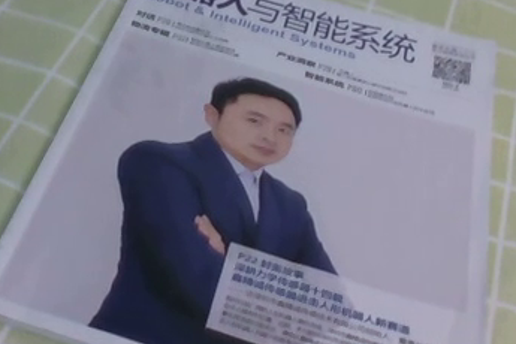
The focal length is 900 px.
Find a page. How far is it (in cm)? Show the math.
Pixel: (250, 217)
Edges: (64, 119), (486, 262)
Apparent span = √((486 − 64)² + (262 − 119)²) = 446 px
Actual span ≈ 21.3 cm
Distance = focal length × actual span / apparent span = 900 × 21.3 / 446 = 43.0 cm
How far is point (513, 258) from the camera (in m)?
0.43
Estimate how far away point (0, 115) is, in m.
0.45
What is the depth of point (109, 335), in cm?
37.4
